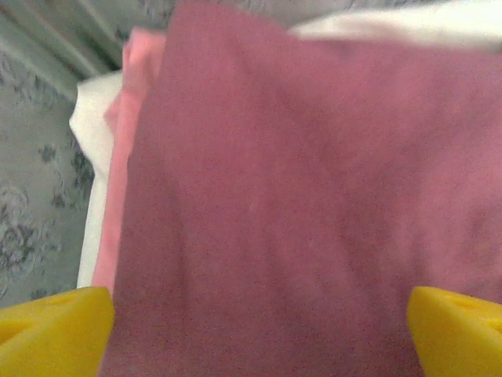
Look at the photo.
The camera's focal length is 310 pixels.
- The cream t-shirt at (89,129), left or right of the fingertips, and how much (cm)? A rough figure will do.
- 10 centimeters to the left.
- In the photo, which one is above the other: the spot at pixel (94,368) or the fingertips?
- The fingertips.
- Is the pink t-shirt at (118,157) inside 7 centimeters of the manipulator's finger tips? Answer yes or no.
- No.
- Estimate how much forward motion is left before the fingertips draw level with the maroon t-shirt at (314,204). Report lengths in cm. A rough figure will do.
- 5 centimeters.
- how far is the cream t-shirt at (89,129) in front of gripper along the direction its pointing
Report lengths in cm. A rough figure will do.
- 10 centimeters.
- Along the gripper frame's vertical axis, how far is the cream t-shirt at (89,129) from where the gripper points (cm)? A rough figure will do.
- 3 centimeters up.
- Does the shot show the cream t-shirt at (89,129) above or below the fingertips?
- Above.
